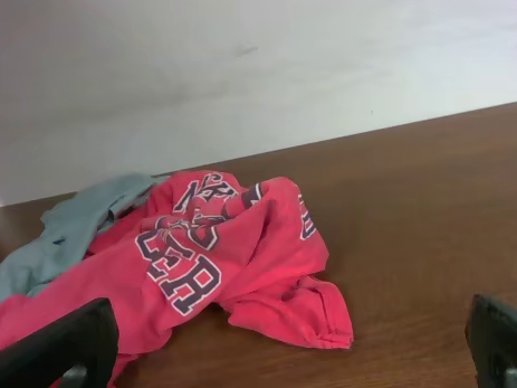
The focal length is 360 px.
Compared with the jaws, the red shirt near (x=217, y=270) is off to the left.
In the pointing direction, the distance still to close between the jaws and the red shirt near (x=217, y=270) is 0.163 meters.
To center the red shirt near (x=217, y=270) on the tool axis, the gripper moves 0.062 meters to the left and 0.116 meters down.
